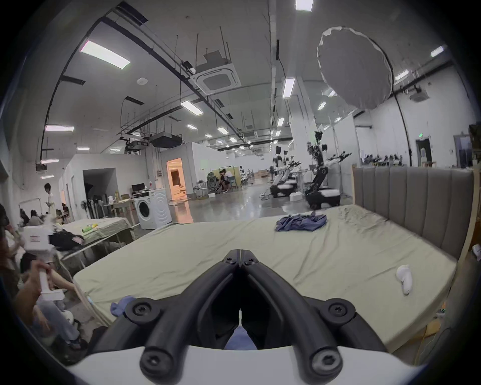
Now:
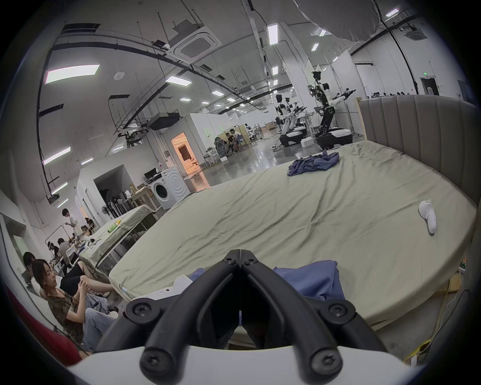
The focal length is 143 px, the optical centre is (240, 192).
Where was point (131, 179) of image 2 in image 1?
[118, 186]
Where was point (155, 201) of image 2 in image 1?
[134, 217]
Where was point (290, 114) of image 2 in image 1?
[285, 167]
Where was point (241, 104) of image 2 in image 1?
[241, 147]
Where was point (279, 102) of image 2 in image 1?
[277, 154]
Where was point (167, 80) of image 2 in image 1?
[181, 103]
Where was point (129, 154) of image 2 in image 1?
[124, 160]
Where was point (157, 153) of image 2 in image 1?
[150, 169]
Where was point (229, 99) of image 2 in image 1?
[231, 138]
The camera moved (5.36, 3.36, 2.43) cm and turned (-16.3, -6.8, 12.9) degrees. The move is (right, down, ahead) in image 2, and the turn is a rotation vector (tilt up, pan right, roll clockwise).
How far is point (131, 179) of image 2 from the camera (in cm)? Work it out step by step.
In image 1: (118, 186)
Lens distortion: too large to triangulate
Depth: about 580.3 cm
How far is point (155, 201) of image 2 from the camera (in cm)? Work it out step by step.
In image 1: (134, 217)
Lens distortion: too large to triangulate
Depth: about 347.4 cm
